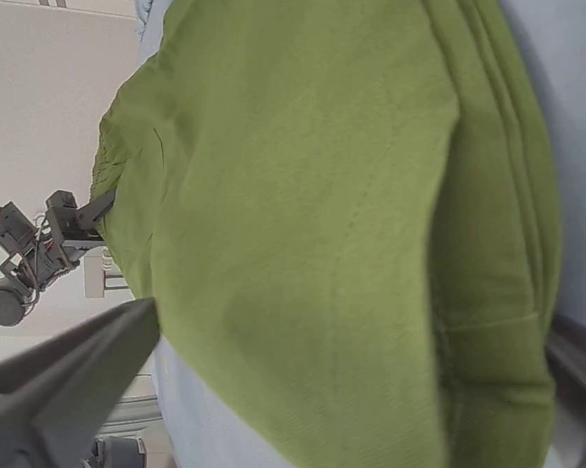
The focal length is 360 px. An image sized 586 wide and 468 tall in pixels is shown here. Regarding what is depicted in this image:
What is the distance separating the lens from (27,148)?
110.48 inches

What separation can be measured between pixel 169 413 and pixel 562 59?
64.0 cm

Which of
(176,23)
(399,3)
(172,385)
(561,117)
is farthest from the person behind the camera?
(172,385)

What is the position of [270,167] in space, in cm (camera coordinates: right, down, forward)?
(-0.9, -2.5, 13.8)

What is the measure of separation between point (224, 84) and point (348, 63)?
99 mm

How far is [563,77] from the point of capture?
0.055 meters

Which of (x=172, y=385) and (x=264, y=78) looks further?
(x=172, y=385)

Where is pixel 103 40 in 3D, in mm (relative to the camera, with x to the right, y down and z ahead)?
(-1657, -1539, 2536)

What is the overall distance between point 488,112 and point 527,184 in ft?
0.056

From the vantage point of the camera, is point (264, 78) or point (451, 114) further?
point (264, 78)

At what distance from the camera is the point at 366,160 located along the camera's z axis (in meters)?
0.094

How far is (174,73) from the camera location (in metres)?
0.264

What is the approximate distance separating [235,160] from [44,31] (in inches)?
128.41

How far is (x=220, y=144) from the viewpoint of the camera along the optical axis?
7.16 inches

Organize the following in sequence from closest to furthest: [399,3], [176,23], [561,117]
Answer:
1. [561,117]
2. [399,3]
3. [176,23]

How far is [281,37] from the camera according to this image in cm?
13.1

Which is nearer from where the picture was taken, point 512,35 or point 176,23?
point 512,35

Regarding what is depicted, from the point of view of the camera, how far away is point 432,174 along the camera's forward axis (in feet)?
0.249

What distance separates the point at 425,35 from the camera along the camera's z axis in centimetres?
7.5

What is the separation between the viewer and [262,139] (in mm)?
145

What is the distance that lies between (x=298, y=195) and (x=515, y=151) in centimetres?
7.1

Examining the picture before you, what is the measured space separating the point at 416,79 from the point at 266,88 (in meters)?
0.081

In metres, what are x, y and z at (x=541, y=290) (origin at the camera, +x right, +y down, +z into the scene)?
(0.050, 0.014, 0.066)
